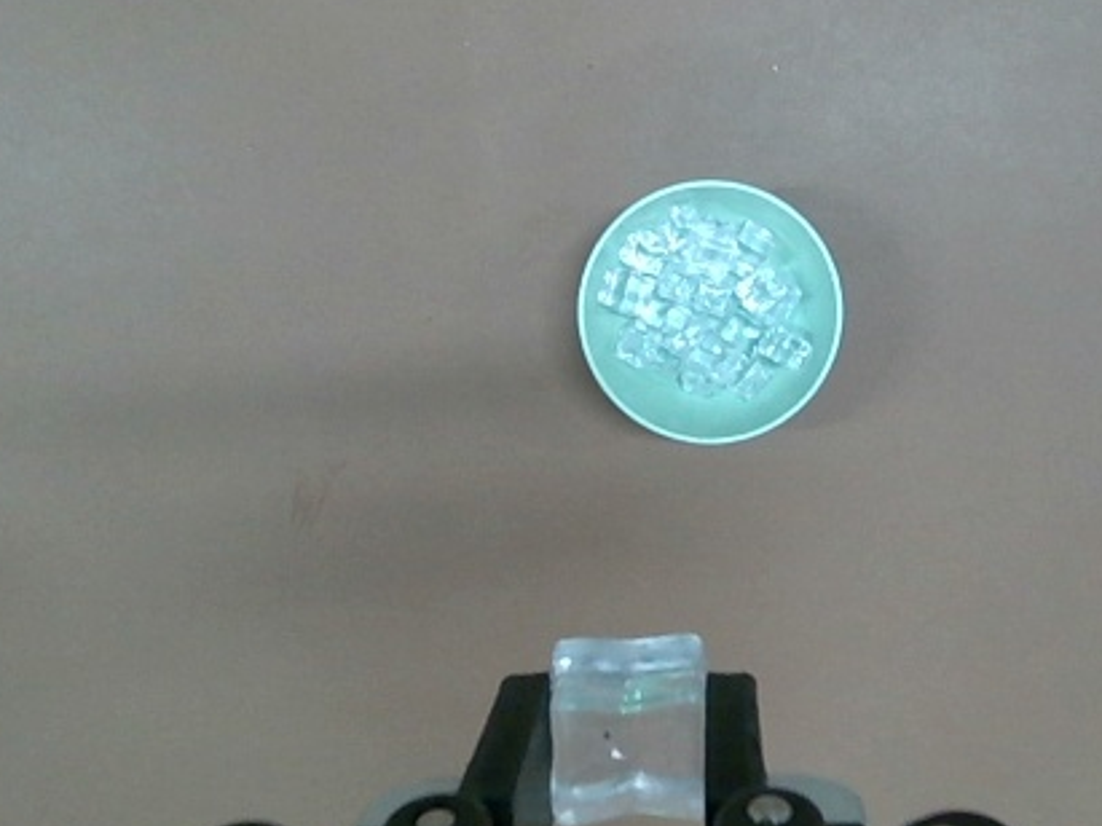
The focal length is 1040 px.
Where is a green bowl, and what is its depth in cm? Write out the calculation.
Position in the image: (685, 417)
Endpoints: (617, 219), (803, 405)
Span in pixels = √((803 - 617)² + (405 - 219)²) = 263 px
Actual span ≈ 13.5 cm
Distance = focal length × actual span / span in pixels = 1040 × 13.5 / 263 = 53.4 cm
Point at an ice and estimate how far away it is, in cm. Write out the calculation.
Position in the image: (626, 695)
Endpoints: (626, 638), (632, 812)
Span in pixels = √((632 - 626)² + (812 - 638)²) = 174 px
Actual span ≈ 2.3 cm
Distance = focal length × actual span / span in pixels = 1040 × 2.3 / 174 = 13.7 cm
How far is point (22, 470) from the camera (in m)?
0.605
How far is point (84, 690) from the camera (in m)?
0.624
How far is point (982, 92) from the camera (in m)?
0.560
